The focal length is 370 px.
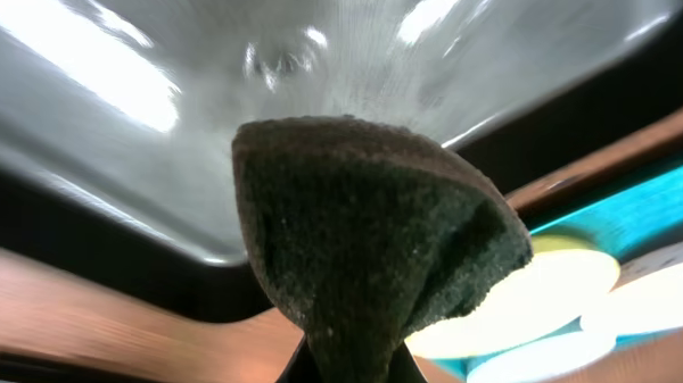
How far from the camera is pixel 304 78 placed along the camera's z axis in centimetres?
14.8

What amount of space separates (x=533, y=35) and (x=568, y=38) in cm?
1.7

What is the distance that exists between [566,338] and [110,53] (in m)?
0.491

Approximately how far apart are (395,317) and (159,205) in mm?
154

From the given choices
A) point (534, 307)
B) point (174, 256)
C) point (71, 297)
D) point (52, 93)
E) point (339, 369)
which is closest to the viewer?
point (339, 369)

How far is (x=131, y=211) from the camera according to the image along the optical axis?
0.606 ft

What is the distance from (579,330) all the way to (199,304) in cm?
40.0

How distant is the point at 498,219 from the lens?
2.76 inches

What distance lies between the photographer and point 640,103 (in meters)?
0.155

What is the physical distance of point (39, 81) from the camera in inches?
5.23

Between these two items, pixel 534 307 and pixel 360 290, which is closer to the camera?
pixel 360 290

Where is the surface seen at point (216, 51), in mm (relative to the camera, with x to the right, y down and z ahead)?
(-45, -51, 135)

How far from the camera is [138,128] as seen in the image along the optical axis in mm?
152

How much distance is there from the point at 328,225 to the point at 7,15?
5.06 inches

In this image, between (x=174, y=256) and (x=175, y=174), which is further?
(x=174, y=256)

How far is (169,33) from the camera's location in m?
0.128

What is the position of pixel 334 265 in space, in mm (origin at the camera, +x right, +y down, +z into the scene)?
(-1, 13, 67)

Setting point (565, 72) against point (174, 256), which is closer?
point (565, 72)

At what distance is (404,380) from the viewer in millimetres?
59

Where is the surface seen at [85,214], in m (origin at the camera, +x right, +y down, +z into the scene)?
(-0.120, 0.011, 0.175)

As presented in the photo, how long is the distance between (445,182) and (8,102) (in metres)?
0.160

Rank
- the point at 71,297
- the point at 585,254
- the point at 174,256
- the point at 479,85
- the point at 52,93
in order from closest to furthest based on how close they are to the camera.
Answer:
the point at 52,93, the point at 479,85, the point at 174,256, the point at 71,297, the point at 585,254

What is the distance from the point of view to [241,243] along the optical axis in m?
0.217
